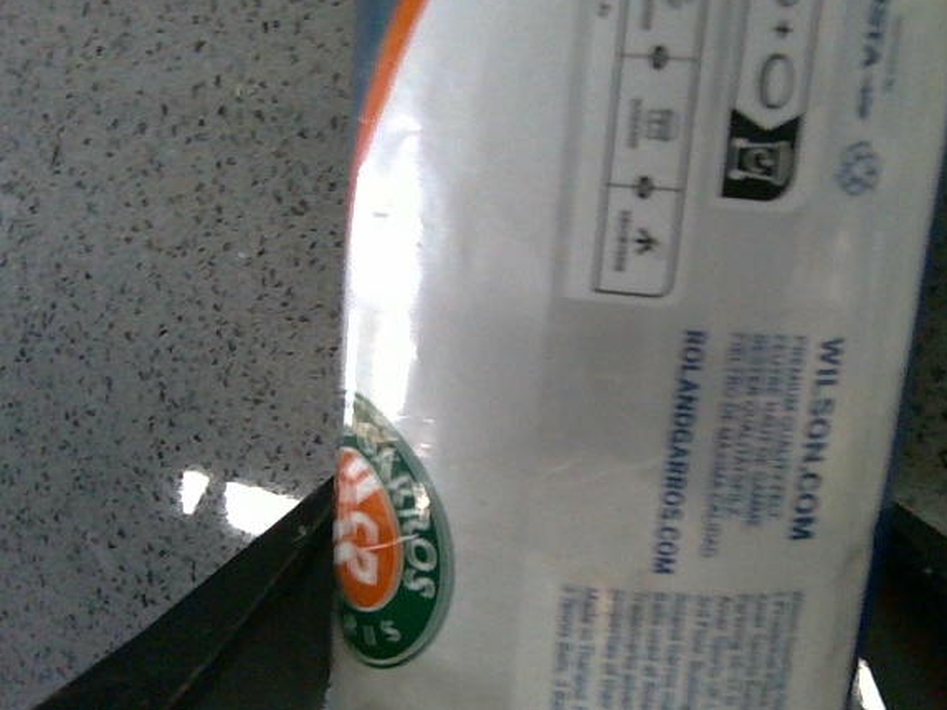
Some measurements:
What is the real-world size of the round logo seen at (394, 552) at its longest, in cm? around 2.6 centimeters
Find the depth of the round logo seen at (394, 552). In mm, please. I'd say 73 millimeters.
